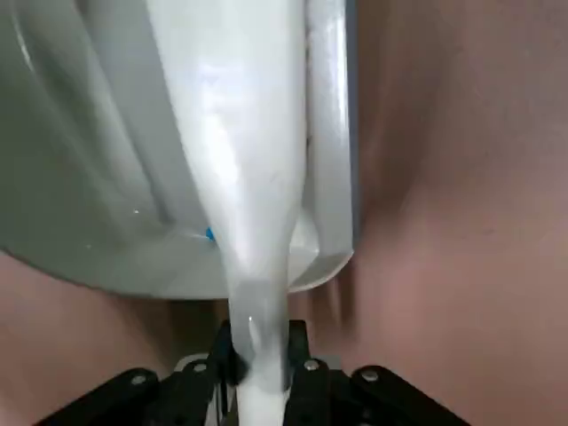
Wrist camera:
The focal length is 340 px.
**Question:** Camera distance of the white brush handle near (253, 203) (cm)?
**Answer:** roughly 12.9 centimetres

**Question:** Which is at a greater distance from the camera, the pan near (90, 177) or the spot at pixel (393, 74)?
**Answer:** the pan near (90, 177)

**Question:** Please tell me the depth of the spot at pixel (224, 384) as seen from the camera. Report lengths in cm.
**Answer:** roughly 11.8 centimetres

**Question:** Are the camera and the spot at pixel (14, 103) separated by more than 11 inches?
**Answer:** no

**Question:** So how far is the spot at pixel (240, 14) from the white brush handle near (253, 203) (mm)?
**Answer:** roughly 63 millimetres

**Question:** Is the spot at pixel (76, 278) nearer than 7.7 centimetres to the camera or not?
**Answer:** no

